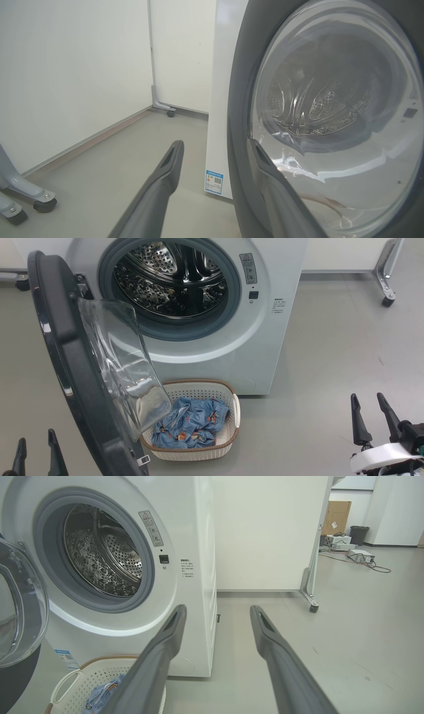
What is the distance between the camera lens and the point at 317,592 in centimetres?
117.6

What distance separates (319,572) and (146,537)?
1657mm

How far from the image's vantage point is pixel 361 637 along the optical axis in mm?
759

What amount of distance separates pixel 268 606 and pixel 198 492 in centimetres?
85.0

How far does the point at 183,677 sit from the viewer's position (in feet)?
2.01

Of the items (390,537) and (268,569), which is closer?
(268,569)

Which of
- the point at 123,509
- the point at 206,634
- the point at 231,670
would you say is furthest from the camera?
the point at 231,670

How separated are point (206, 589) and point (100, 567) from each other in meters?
0.51

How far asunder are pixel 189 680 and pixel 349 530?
3.33 metres

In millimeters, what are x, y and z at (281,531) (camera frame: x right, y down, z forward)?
(400, -347, 912)

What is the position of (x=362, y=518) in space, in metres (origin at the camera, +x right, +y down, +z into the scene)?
(2.430, -1.204, 2.504)

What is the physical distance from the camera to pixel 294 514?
87.1 centimetres

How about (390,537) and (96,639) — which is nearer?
(96,639)

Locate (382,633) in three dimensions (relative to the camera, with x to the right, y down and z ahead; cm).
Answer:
(85.3, 20.1, 77.0)

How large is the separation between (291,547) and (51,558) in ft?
3.44

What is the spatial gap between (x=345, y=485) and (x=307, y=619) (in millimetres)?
2703

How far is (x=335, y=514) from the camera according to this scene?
7.957ft

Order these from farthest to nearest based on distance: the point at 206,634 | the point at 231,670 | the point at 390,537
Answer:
the point at 390,537 > the point at 231,670 > the point at 206,634

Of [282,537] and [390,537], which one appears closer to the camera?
[282,537]

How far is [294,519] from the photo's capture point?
884 millimetres

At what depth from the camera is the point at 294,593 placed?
3.868 ft

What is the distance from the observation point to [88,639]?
52.5 centimetres

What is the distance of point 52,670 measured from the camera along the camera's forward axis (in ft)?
2.32
